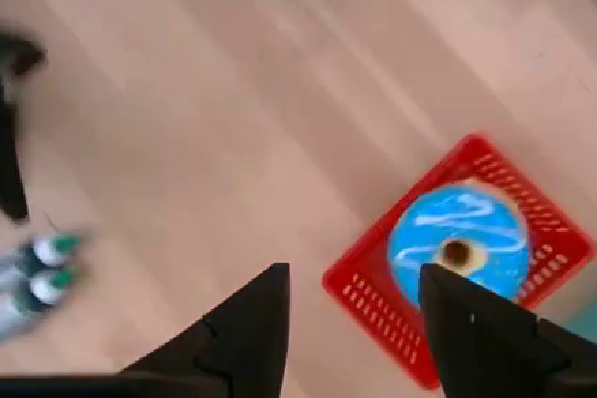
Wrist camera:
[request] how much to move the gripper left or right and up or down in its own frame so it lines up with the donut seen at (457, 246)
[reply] 2.9 in right, 2.4 in down
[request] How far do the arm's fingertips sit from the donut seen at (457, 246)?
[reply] 7.0 in
